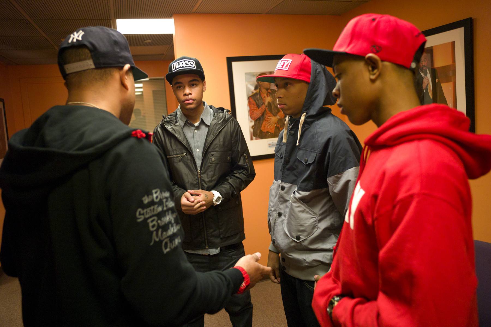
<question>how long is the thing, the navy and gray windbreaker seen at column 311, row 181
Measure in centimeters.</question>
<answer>79.3 cm, roughly.</answer>
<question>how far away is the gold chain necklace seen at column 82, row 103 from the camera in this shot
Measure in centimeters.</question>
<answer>Close to 119.6 cm.</answer>
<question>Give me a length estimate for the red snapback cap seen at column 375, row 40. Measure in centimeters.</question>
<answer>It's about 29.5 cm long.</answer>
